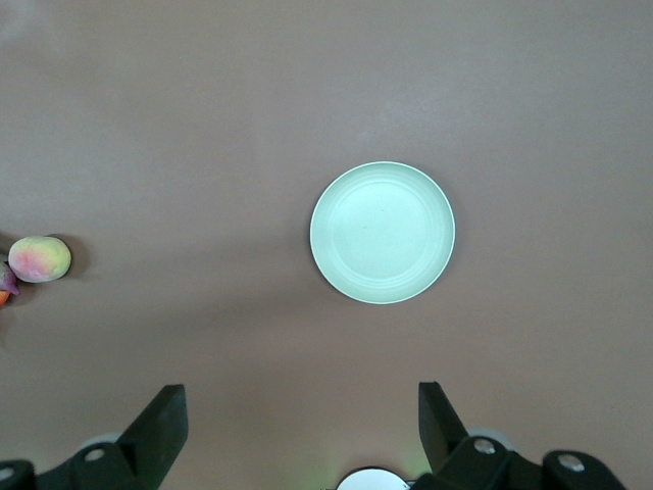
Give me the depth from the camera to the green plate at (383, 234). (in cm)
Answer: 63.5 cm, roughly.
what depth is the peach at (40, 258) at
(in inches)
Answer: 23.8 in from the camera.
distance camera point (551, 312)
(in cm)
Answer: Around 65.0 cm.
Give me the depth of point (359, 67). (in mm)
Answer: Approximately 588 mm.
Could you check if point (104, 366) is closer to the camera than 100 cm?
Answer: yep
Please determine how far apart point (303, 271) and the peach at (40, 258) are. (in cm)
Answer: Approximately 40.9 cm.
